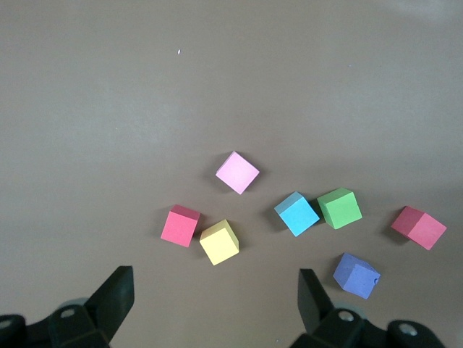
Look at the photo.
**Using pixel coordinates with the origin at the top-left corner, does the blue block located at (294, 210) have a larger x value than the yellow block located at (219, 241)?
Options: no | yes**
yes

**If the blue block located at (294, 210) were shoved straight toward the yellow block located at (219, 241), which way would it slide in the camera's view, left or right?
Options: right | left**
left

